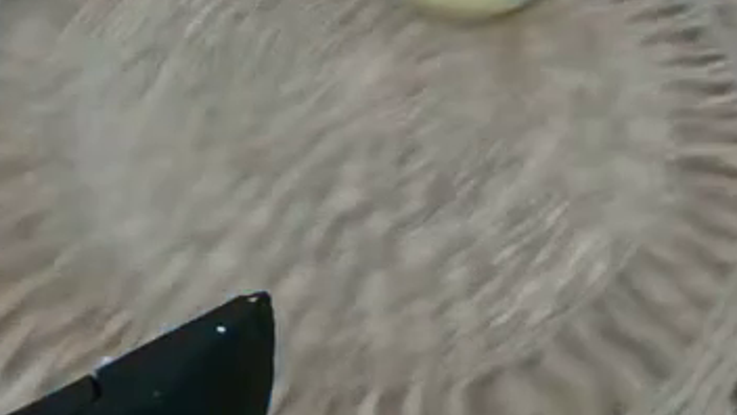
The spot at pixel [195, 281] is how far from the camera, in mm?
228

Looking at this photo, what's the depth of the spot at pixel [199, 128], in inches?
10.4

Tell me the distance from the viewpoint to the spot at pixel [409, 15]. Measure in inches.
11.9

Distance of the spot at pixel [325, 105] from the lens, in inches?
10.7

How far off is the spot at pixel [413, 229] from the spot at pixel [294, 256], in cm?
4.2

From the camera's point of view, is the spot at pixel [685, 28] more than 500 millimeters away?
no

